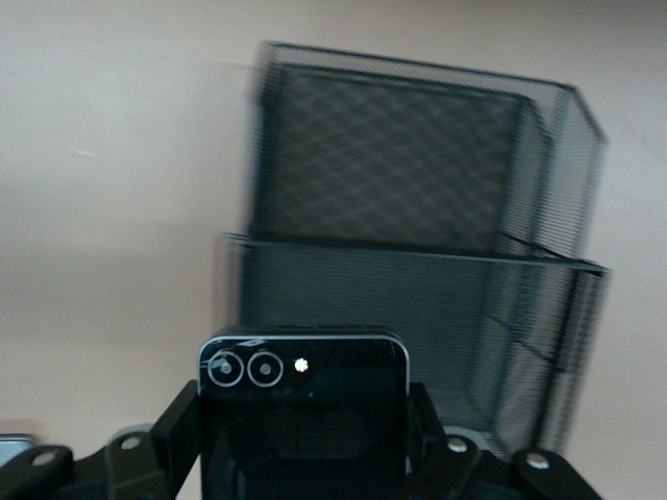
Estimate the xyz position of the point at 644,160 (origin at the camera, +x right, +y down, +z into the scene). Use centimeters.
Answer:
(32.2, -9.5, 41.7)

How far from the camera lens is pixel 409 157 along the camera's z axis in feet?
1.29

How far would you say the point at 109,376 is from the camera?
416mm

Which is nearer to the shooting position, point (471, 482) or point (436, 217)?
point (471, 482)

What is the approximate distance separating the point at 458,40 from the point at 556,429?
34.8cm

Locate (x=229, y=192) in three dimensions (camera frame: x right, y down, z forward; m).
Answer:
(-0.102, -0.057, 0.386)

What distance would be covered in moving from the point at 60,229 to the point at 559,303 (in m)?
0.44

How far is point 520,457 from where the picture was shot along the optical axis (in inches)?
4.06

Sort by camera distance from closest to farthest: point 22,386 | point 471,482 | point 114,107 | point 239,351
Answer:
1. point 471,482
2. point 239,351
3. point 114,107
4. point 22,386

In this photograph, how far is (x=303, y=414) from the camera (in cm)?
14.3

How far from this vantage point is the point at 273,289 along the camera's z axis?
0.40 metres

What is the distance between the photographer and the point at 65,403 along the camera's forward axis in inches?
16.45

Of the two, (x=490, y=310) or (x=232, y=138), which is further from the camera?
(x=490, y=310)

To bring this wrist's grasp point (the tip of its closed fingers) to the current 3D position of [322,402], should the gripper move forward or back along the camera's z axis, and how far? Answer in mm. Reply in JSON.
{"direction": "back", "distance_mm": 21}

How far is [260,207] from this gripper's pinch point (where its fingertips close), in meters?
0.26

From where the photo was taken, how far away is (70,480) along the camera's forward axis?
0.336ft

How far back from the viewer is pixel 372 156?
389mm

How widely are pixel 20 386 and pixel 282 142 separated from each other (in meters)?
0.37

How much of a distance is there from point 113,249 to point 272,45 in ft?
0.80

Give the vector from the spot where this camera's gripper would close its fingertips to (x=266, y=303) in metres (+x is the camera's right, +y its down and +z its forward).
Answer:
(-0.059, -0.008, 0.238)

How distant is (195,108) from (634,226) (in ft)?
1.53

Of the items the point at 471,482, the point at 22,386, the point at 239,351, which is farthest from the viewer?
the point at 22,386

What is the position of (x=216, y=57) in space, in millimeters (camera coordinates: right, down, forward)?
(-108, -174, 360)

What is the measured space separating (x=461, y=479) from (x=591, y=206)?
0.42 metres

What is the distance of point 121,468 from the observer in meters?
0.10

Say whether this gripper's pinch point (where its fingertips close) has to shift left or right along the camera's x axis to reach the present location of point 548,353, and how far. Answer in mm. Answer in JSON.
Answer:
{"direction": "right", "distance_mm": 180}
